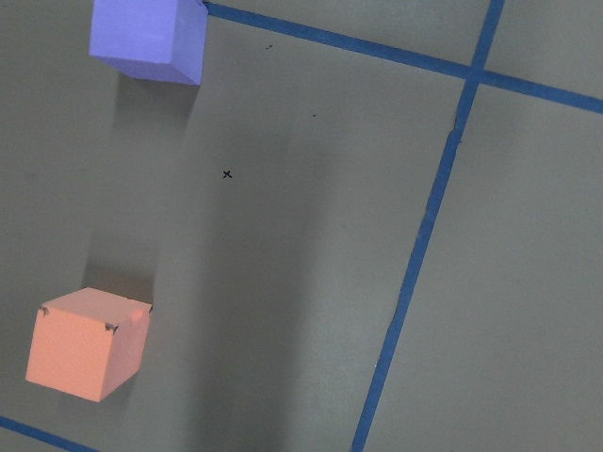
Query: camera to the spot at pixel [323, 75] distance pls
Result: The depth is 344 mm.
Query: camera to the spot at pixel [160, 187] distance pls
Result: The depth is 363 mm.
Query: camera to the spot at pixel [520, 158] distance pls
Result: The depth is 335 mm.
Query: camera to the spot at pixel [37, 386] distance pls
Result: The depth is 387 mm.
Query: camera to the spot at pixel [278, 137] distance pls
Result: The depth is 351 mm.
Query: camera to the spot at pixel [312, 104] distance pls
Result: The depth is 346 mm.
